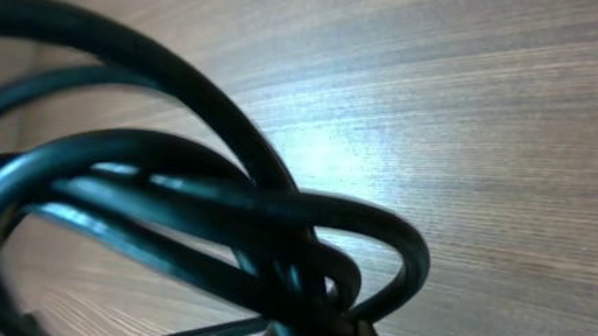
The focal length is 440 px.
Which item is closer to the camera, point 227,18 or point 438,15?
point 438,15

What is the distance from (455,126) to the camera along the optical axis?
0.32 meters

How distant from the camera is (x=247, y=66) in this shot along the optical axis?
0.48m

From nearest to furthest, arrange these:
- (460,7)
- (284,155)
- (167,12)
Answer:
(460,7) → (284,155) → (167,12)

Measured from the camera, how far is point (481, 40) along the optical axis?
319mm

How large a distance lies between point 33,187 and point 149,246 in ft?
0.07

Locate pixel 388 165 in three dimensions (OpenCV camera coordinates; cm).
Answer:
(7.2, -0.1, 35.1)

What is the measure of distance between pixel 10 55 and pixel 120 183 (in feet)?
3.17

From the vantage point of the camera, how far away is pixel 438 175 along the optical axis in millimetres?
323

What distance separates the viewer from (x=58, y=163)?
7.7 centimetres

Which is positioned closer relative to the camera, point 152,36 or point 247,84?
point 247,84

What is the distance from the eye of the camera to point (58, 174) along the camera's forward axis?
7.7 centimetres

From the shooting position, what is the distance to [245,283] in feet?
0.26

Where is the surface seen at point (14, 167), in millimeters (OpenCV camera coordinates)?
(-49, 0, 79)

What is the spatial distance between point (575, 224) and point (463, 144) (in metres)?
0.09

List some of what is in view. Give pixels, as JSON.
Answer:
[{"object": "cables", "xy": [165, 209]}]

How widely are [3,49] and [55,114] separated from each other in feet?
0.66

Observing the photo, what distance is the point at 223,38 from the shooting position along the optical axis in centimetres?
51.7
